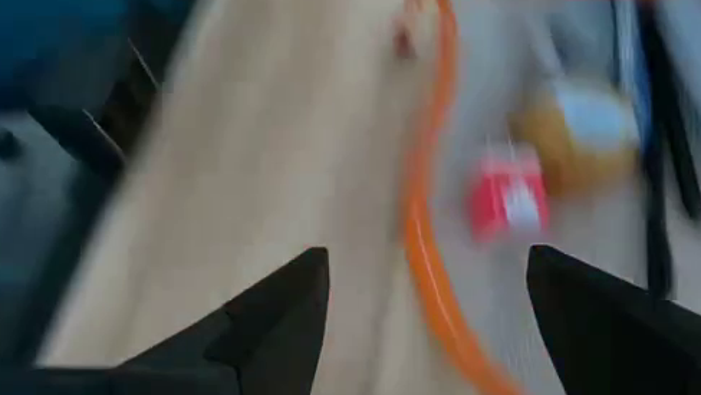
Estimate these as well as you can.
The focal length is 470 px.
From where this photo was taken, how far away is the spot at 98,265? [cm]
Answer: about 22.4 cm
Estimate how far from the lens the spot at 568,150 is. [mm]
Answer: about 237 mm
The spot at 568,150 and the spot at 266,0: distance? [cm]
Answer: about 20.3 cm
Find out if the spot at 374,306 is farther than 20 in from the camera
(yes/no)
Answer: no
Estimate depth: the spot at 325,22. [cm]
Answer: about 29.0 cm
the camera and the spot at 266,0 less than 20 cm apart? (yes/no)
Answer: no
